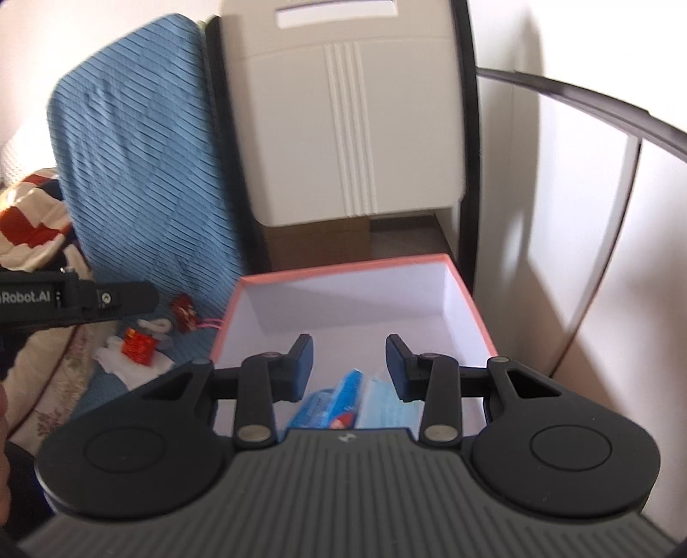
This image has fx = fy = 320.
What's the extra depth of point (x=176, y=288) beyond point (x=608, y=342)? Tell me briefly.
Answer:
248 mm more distance.
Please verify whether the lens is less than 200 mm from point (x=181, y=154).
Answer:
No
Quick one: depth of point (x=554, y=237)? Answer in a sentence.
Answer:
Its depth is about 396 mm.
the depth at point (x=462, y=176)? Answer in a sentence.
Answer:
I'd say 411 mm.
